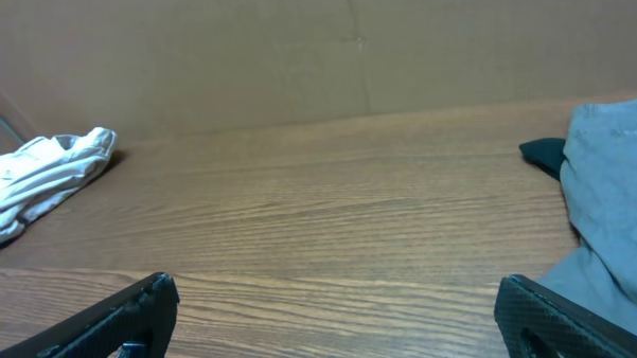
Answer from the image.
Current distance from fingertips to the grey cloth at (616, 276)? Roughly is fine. 25 centimeters.
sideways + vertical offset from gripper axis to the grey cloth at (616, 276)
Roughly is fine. Right 20 centimeters / down 10 centimeters.
